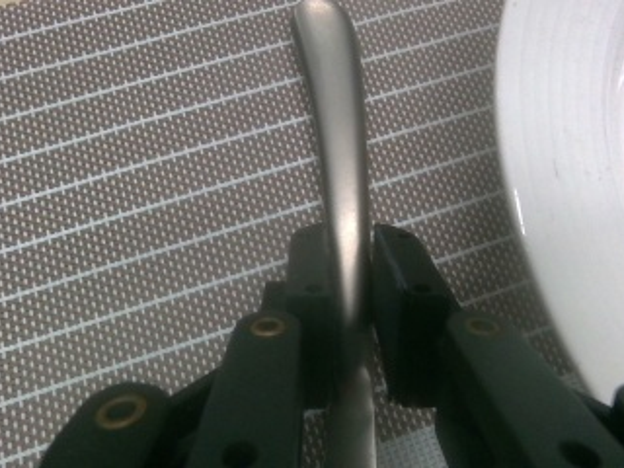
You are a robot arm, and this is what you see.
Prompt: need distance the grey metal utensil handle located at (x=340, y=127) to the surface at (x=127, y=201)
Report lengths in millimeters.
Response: ~61 millimeters

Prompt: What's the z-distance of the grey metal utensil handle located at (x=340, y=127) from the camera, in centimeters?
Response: It's roughly 10.6 centimeters from the lens.

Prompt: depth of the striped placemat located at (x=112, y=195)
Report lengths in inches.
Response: Estimated at 4.5 inches.

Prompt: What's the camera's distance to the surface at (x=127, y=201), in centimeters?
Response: Around 11.5 centimeters.

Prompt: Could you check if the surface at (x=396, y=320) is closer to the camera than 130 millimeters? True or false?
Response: True.

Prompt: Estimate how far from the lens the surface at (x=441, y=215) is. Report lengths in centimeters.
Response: About 11.7 centimeters from the camera.

